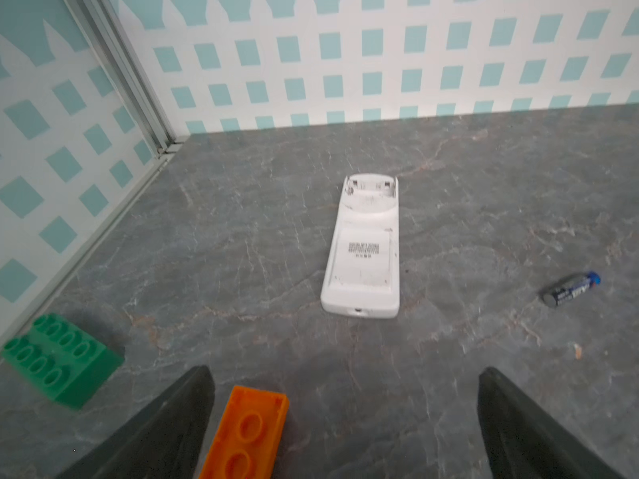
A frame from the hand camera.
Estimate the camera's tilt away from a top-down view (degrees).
45
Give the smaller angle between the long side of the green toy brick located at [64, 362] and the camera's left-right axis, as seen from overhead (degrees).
28
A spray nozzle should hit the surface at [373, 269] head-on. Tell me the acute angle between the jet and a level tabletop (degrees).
87
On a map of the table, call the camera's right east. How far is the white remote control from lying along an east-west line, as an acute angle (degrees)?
78
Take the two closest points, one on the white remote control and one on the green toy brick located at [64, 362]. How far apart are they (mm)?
134
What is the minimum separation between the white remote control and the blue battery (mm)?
101
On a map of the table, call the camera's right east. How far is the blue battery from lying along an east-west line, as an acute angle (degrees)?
18
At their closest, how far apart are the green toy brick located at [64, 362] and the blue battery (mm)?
286
